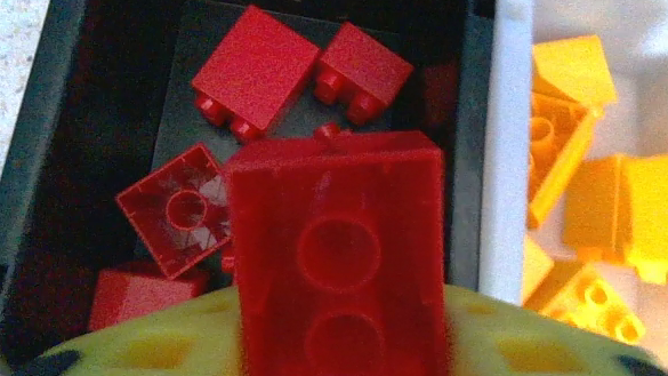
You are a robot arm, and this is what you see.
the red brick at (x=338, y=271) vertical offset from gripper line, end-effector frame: 1.0 in up
